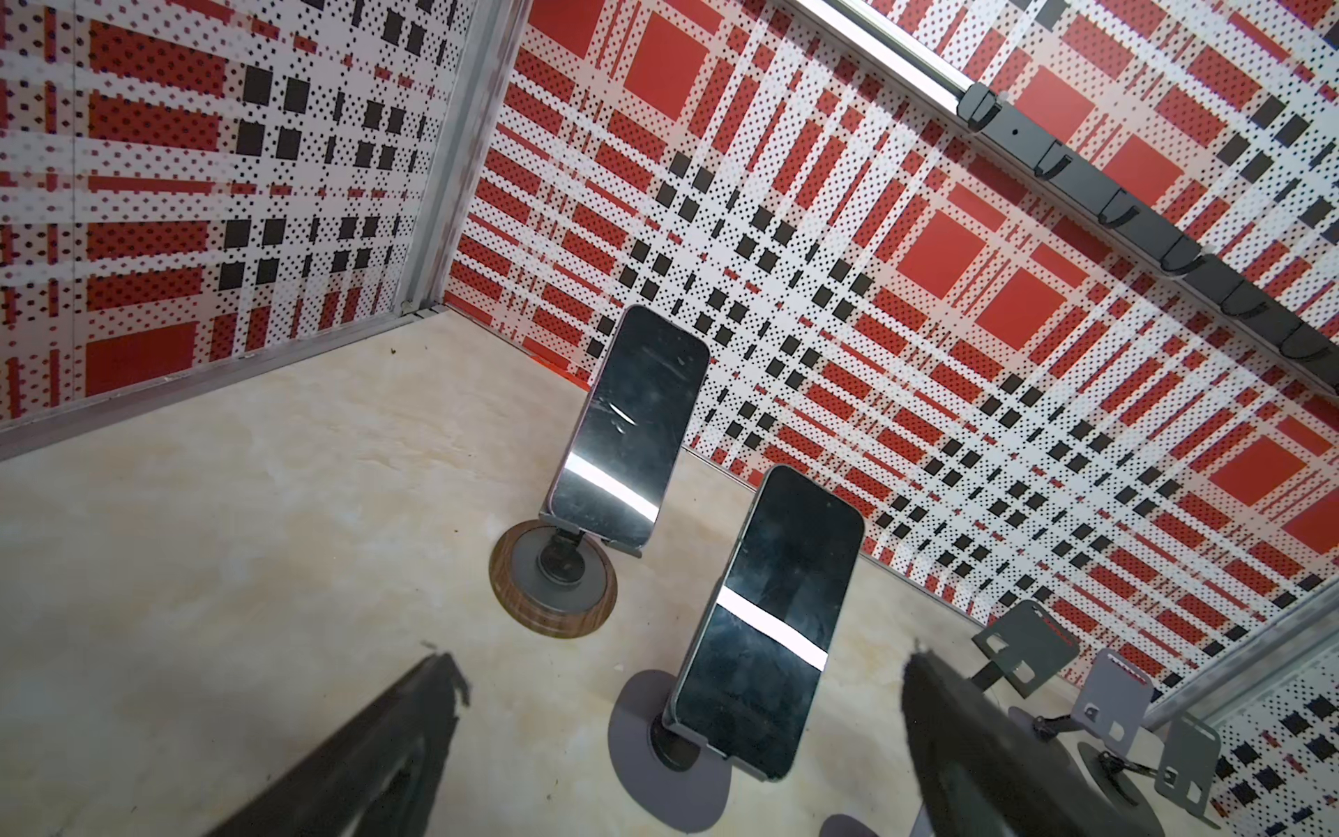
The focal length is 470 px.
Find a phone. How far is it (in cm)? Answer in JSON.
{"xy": [741, 699], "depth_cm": 24.6}
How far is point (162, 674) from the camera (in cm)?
19.9
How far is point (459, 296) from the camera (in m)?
0.622
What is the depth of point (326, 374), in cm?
38.4
